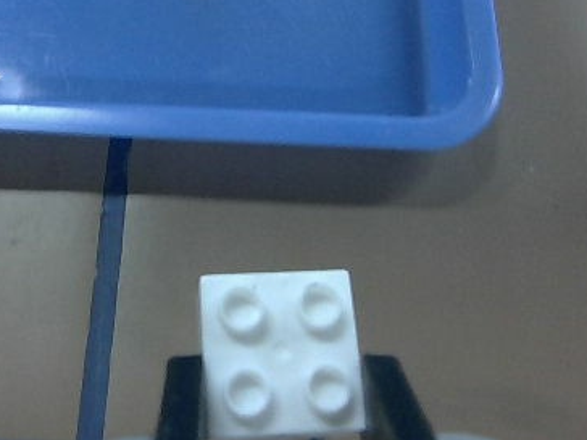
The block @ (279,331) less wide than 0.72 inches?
No.
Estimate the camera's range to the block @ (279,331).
Roughly 0.146 meters.
